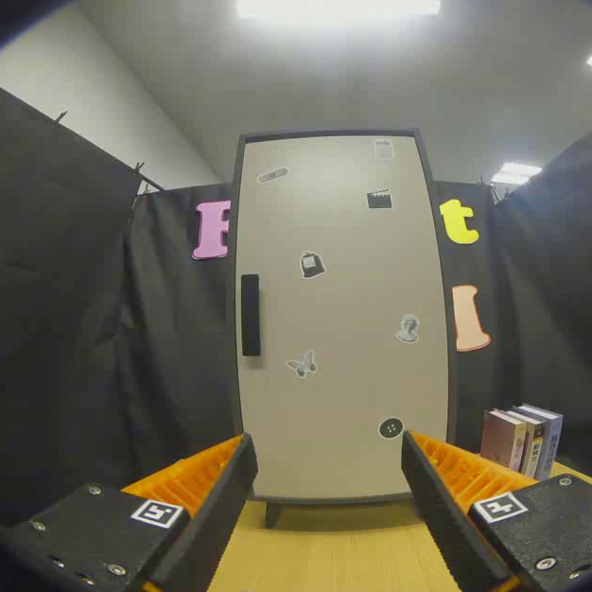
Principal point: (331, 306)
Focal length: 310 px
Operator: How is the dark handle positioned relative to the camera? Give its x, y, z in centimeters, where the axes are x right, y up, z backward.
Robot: -12.4, -1.8, -47.4
